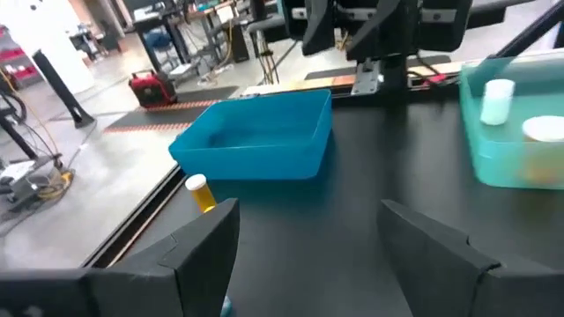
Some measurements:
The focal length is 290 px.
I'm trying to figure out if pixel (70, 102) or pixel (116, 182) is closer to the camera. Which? pixel (116, 182)
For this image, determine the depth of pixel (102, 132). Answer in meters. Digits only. 3.36
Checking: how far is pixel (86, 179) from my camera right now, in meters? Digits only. 2.50
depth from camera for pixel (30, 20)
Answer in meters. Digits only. 4.26
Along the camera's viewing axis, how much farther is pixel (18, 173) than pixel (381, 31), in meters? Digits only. 2.20
